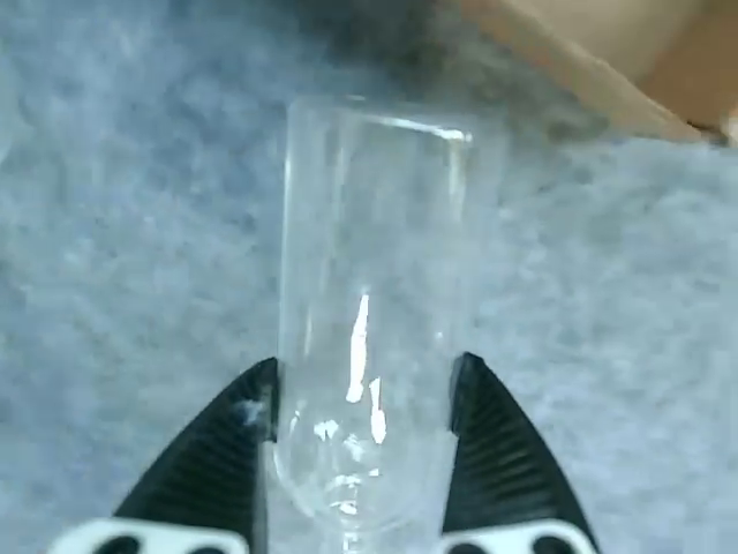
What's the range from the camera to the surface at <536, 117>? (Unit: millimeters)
145 mm
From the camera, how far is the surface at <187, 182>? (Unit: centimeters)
14.4 cm
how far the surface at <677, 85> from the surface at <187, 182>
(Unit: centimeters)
12.8 cm
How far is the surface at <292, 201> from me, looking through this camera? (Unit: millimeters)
148 mm
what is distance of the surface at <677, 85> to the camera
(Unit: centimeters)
12.5 cm
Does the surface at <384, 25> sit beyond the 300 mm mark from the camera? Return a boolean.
false
